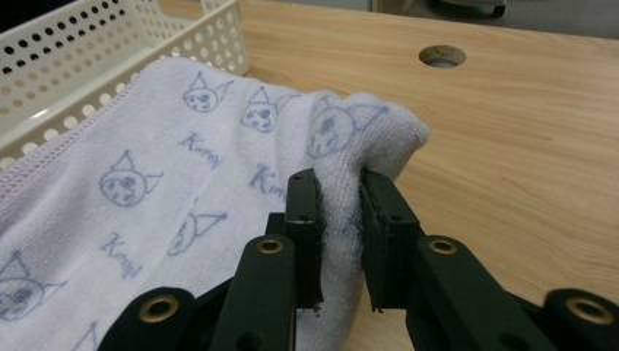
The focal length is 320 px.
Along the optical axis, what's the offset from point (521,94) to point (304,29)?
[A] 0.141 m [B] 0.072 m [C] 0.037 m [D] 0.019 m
[A]
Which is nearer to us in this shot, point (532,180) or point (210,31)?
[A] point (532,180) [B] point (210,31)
[A]
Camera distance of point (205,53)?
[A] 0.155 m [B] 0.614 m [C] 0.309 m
[C]
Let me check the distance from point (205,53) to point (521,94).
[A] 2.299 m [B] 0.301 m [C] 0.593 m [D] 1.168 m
[B]
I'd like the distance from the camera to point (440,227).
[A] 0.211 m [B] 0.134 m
[A]
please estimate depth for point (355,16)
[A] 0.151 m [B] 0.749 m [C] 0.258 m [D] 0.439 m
[D]
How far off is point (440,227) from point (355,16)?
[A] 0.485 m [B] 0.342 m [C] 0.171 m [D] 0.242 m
[B]
